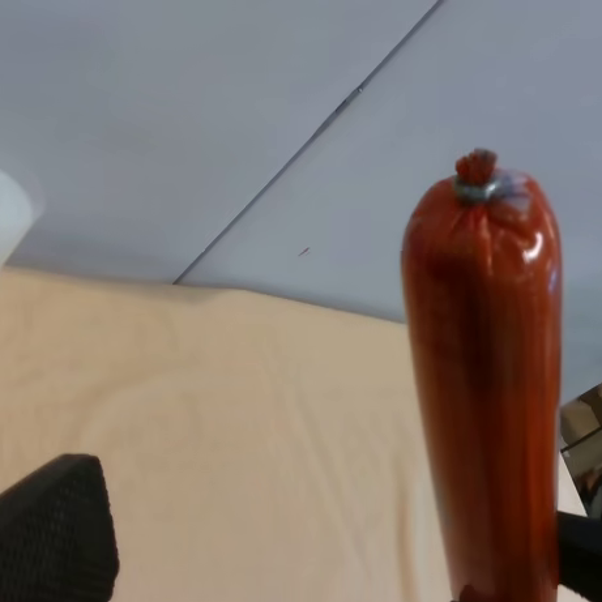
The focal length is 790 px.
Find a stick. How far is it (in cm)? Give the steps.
Location: (486, 391)
Edges: (417, 388), (559, 388)
Span in pixels = 559 - 417 = 142 px
Real span ≈ 2.7 cm
Distance from the camera = focal length · real span / span in pixels = 790 · 2.7 / 142 = 15.0 cm
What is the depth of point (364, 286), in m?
0.737
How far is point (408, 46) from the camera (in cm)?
49.9
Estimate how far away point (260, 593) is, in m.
0.507
